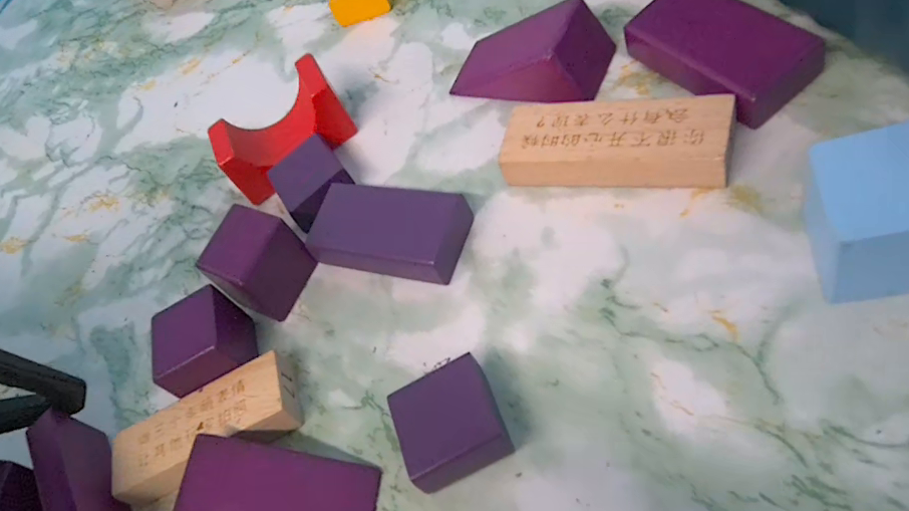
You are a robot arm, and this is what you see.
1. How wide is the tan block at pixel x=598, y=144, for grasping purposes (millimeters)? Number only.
30
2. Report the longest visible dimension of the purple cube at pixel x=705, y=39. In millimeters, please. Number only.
62
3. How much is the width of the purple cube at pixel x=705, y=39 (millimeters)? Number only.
35
